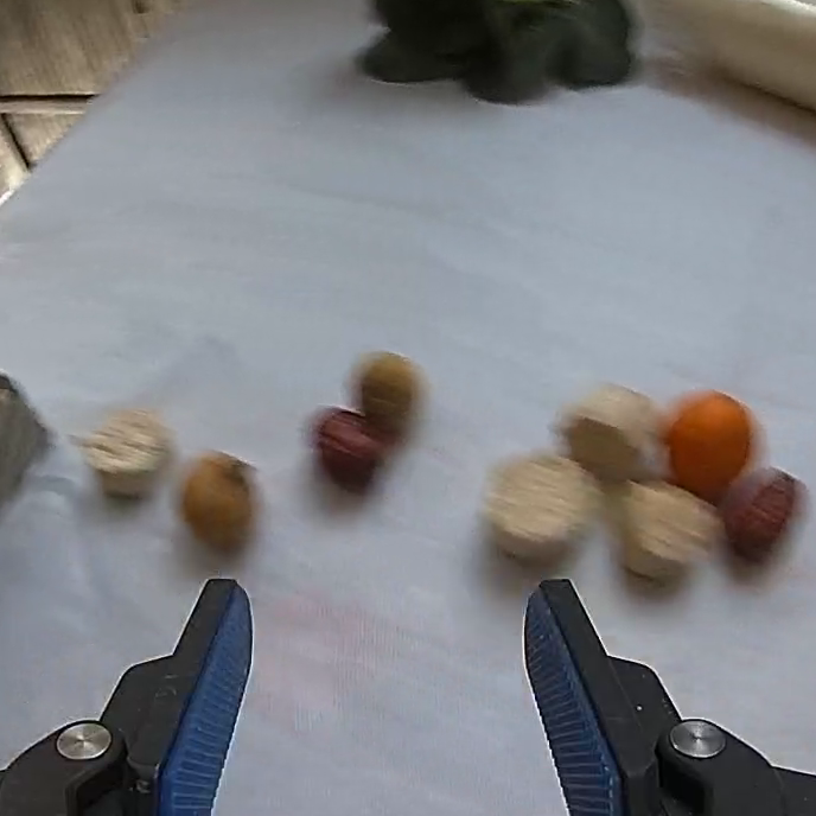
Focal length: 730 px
In 'from the camera, the pale rough chunk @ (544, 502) is on the ___ of the orange @ (709, 432)', which option is incorrect, left or right? right
If x-coordinates increased from the right edge toward the left edge, would the orange @ (709, 432) have a higher x-coordinate than the pale rough chunk? no
